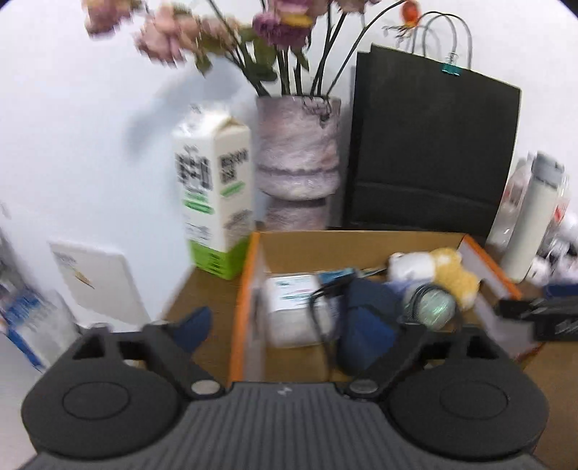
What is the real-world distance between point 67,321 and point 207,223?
119.0 centimetres

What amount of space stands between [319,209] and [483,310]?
0.982ft

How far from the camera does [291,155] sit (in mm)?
355

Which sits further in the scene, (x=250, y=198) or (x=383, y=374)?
(x=250, y=198)

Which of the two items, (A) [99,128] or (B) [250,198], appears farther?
(A) [99,128]

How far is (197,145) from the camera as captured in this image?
0.287 meters

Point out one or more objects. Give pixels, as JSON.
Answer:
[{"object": "thin black cable", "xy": [312, 307]}]

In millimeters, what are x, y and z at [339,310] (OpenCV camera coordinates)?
(58, 75, 284)

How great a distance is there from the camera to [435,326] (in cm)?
26.4

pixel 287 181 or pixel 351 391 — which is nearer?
pixel 351 391

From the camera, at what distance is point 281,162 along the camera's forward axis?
36.2 cm

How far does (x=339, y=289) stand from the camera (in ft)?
1.035

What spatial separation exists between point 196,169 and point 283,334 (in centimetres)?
21.4

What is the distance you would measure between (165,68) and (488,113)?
1.883 feet

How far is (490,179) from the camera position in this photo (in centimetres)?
32.6

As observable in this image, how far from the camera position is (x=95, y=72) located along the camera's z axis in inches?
16.47

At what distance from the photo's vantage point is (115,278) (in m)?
0.739

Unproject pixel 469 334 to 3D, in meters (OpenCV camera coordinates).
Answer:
(0.067, 0.034, 0.078)
